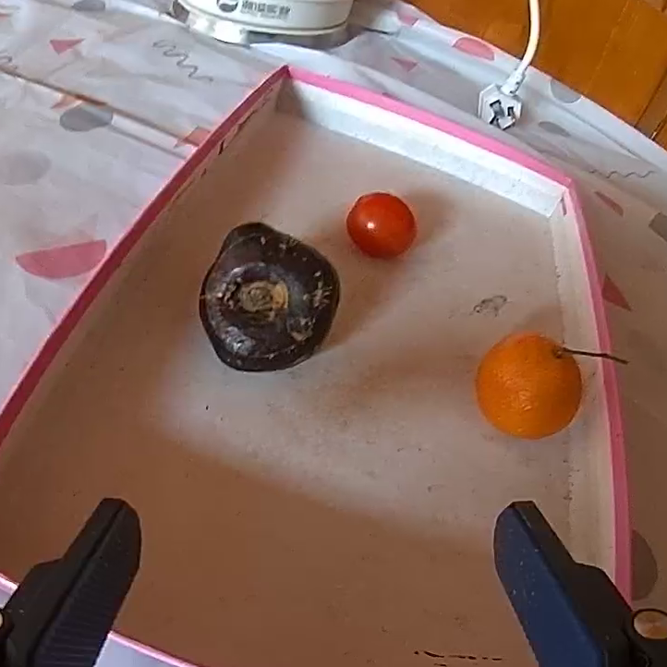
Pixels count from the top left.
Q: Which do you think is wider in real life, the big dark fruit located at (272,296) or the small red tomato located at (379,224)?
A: the big dark fruit
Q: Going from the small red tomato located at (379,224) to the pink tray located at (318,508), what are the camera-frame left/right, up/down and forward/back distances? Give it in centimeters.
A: left: 2.6 cm, down: 10.2 cm, back: 6.4 cm
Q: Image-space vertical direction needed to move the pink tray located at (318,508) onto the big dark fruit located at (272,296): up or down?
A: up
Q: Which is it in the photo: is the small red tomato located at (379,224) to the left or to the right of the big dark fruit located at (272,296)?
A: right
